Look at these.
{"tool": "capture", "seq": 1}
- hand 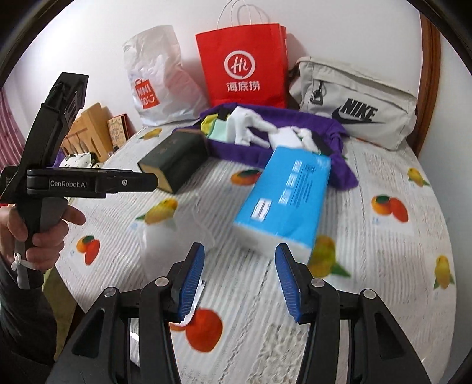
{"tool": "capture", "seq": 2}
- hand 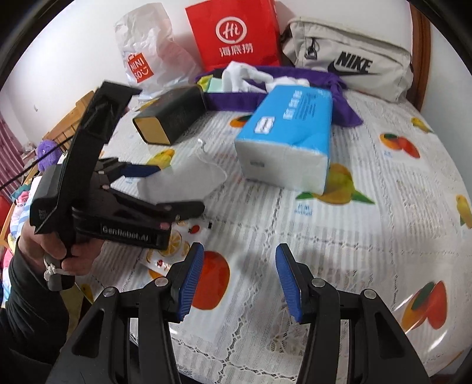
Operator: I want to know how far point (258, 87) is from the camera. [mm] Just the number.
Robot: 323
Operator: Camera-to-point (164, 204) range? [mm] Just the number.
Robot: 148
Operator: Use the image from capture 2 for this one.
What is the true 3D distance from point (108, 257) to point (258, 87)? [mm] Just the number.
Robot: 394
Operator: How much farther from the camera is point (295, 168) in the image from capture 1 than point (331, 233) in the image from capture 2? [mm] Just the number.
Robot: 80
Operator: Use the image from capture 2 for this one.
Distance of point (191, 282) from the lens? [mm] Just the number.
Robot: 87
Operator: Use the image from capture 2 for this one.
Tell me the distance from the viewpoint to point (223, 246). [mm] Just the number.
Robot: 161
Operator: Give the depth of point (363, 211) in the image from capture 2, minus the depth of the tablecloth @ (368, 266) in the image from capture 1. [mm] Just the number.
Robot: -29
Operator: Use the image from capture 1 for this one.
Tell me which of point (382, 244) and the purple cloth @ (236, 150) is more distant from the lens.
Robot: purple cloth @ (236, 150)
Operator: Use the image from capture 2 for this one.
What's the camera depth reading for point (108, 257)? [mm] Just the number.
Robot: 172
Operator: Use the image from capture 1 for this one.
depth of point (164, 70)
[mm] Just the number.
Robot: 371
